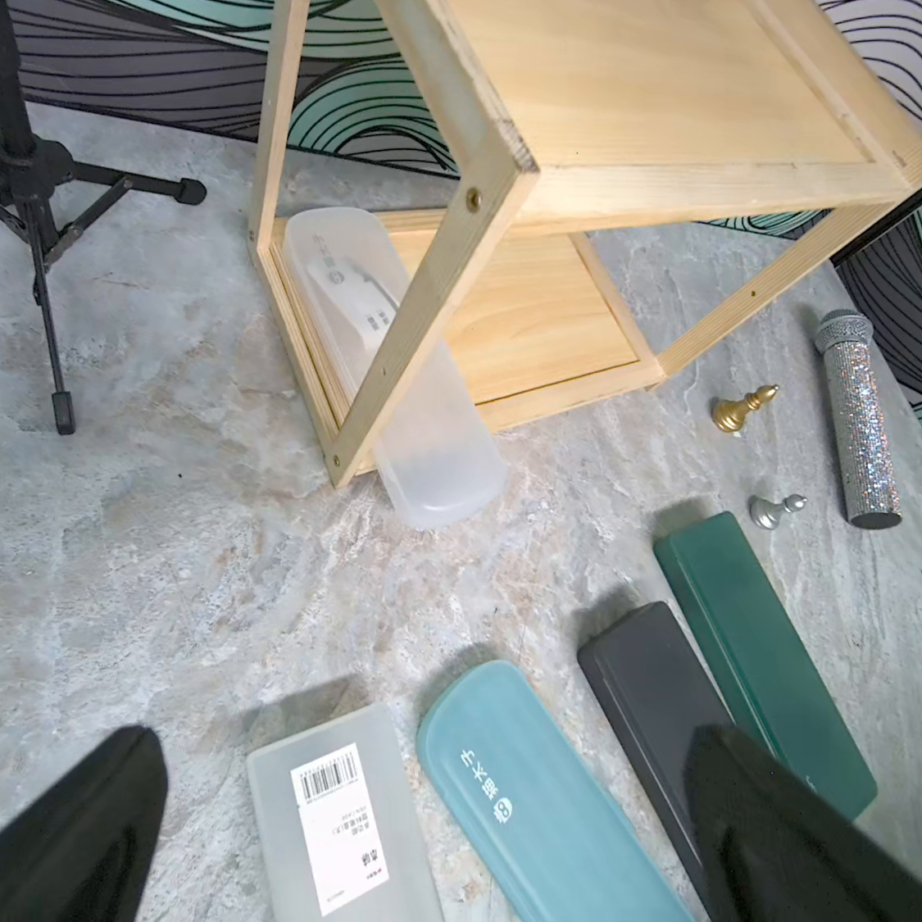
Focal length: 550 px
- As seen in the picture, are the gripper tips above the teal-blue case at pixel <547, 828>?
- Yes.
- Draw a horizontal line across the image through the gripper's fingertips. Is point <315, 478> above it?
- Yes.
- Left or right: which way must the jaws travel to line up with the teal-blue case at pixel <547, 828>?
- Right.
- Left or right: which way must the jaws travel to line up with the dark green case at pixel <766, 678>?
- Right.
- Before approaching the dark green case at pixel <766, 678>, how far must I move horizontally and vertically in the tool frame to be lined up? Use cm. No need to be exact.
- Right: 23 centimeters and down: 22 centimeters.
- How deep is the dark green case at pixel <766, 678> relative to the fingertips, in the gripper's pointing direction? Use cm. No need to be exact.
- 20 centimeters.
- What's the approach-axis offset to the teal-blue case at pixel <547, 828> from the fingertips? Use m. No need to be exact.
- 0.11 meters.
